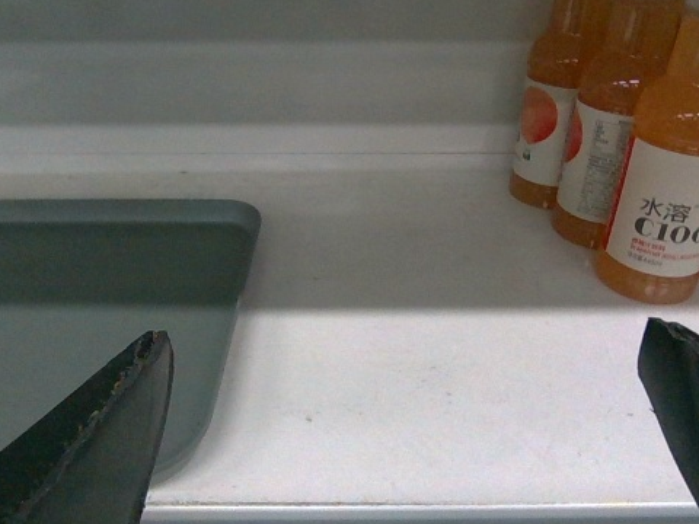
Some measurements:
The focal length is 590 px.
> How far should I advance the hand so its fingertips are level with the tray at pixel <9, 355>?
0.161 m.
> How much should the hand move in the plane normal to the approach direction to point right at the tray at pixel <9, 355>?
Left by 0.203 m; down by 0.162 m.
